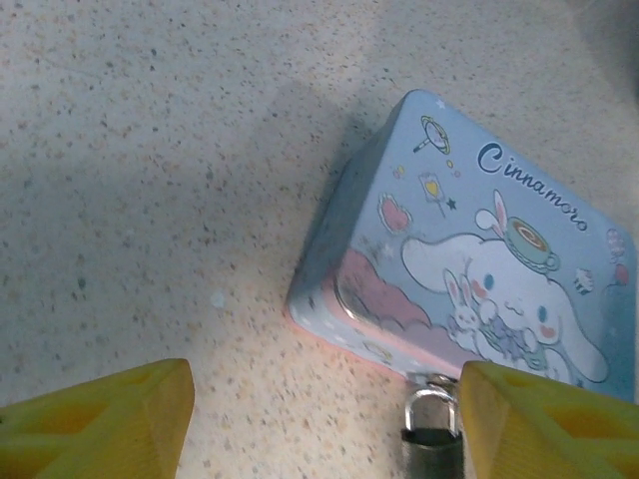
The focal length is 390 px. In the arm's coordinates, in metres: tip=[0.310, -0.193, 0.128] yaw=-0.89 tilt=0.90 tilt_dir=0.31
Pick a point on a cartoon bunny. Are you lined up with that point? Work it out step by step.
Cartoon bunny: pixel (526, 314)
Where the gripper would land if lowered vertically: (228, 379)
Error right in the image ~ 0.123 m
Error up in the image ~ 0.030 m
Image right, in the arm's axes = (cos(yaw), sin(yaw)) = (cos(-0.89), sin(-0.89)) = (0.629, -0.777)
Image up, in the arm's axes = (-sin(yaw), cos(yaw)) = (0.777, 0.629)
Move = error right * image right + error up * image up = 0.123 * (0.629, -0.777) + 0.030 * (0.777, 0.629) = (0.101, -0.077) m
New position = tip + move = (0.310, -0.193) + (0.101, -0.077) = (0.411, -0.270) m
Length of the move = sqrt(0.101**2 + (-0.077)**2) = 0.127 m
Lined up (within 0.02 m)? 0.127 >= 0.02, so no
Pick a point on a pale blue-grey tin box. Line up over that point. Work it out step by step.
Pale blue-grey tin box: pixel (451, 254)
Where the gripper would land if lowered vertically: (228, 379)
Error right in the image ~ 0.081 m
Error up in the image ~ 0.054 m
Image right, in the arm's axes = (cos(yaw), sin(yaw)) = (cos(-0.89), sin(-0.89)) = (0.629, -0.777)
Image up, in the arm's axes = (-sin(yaw), cos(yaw)) = (0.777, 0.629)
Move = error right * image right + error up * image up = 0.081 * (0.629, -0.777) + 0.054 * (0.777, 0.629) = (0.093, -0.029) m
New position = tip + move = (0.310, -0.193) + (0.093, -0.029) = (0.403, -0.222) m
Length of the move = sqrt(0.093**2 + (-0.029)**2) = 0.097 m
Already lined up (within 0.02 m)? 0.097 >= 0.02, so no
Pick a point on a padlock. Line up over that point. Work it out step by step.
Padlock: pixel (431, 449)
Where the gripper would land if lowered vertically: (228, 379)
Error right in the image ~ 0.098 m
Error up in the image ~ -0.032 m
Image right, in the arm's axes = (cos(yaw), sin(yaw)) = (cos(-0.89), sin(-0.89)) = (0.629, -0.777)
Image up, in the arm's axes = (-sin(yaw), cos(yaw)) = (0.777, 0.629)
Move = error right * image right + error up * image up = 0.098 * (0.629, -0.777) + (-0.032) * (0.777, 0.629) = (0.037, -0.096) m
New position = tip + move = (0.310, -0.193) + (0.037, -0.096) = (0.347, -0.289) m
Length of the move = sqrt(0.037**2 + (-0.096)**2) = 0.103 m
Already lined up (within 0.02 m)? 0.103 >= 0.02, so no
